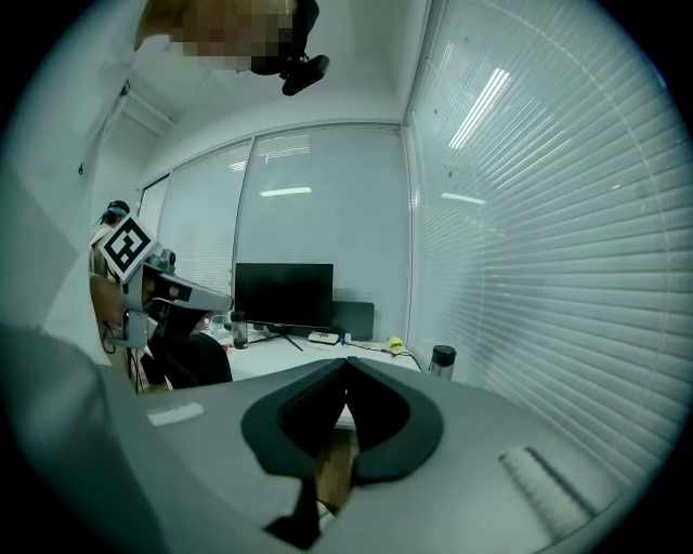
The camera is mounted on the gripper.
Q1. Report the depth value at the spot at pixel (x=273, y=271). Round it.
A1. ~35 inches

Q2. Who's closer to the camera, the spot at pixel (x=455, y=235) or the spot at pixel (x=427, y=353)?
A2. the spot at pixel (x=455, y=235)

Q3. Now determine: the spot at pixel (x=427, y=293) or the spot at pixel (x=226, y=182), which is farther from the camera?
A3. the spot at pixel (x=226, y=182)

